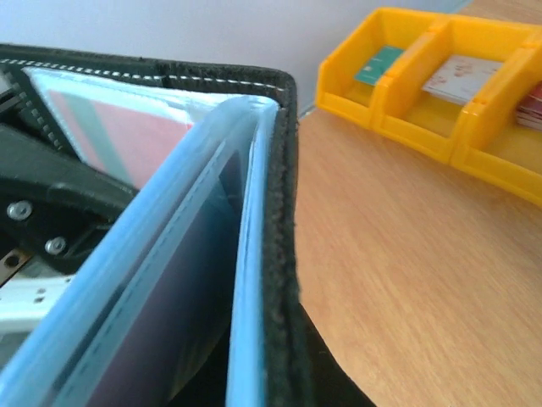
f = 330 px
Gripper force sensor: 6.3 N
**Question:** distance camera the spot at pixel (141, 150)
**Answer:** roughly 3.6 inches

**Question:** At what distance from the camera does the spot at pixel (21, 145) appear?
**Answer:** roughly 4.2 inches

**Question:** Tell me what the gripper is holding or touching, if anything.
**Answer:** The gripper seems to be holding an open wallet-like item with black stitched edging and a blue-tinted clear plastic sleeve.

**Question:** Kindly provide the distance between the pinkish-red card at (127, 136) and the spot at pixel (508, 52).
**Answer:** roughly 19.7 inches

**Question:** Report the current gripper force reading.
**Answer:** The gripper force reading is 6.3 N.

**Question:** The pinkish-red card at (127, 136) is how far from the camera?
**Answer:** roughly 3.5 inches

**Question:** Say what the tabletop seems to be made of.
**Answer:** The tabletop seems to be made of wood or a wood-look laminate.

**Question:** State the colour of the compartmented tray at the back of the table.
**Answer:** The compartmented tray is yellow.

